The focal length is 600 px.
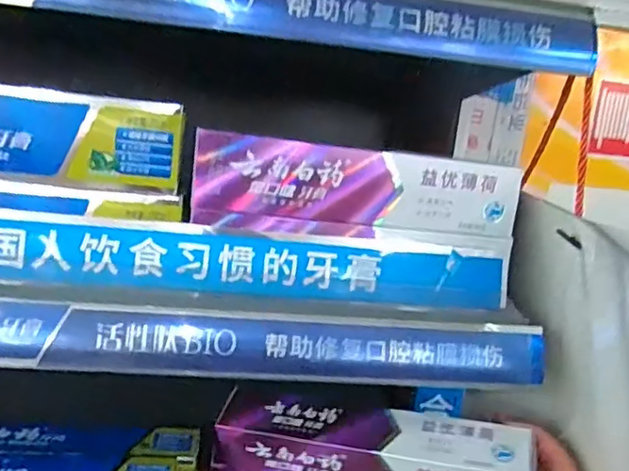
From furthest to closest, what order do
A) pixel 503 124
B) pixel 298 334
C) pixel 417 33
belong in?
pixel 503 124
pixel 298 334
pixel 417 33

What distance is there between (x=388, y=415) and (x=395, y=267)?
4.48 inches

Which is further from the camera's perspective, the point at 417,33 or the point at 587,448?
the point at 587,448

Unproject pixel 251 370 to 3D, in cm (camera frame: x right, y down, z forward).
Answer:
(-3.8, 8.1, 35.7)

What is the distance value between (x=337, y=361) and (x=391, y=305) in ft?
0.179

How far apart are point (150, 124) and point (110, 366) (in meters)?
0.145

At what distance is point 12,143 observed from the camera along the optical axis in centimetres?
34.9

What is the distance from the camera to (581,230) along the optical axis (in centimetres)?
37.4

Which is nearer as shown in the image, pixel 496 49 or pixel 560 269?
pixel 496 49

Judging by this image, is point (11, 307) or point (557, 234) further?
point (557, 234)

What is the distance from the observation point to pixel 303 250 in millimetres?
382

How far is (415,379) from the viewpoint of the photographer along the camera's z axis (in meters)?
0.373

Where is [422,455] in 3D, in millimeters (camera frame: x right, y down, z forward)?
(72, 146, 394)

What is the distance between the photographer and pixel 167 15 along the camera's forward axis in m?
0.315

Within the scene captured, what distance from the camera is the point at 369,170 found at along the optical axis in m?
0.378

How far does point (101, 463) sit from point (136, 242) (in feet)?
0.580

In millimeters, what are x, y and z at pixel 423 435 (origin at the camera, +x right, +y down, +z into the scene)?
(74, 135, 403)

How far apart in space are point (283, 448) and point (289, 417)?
21 millimetres

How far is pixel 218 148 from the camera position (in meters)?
0.361

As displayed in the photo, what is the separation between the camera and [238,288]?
374mm

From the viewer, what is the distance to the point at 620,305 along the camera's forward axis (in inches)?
13.44

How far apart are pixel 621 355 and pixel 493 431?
0.100 meters

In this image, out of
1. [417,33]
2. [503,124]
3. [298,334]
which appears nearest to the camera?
[417,33]
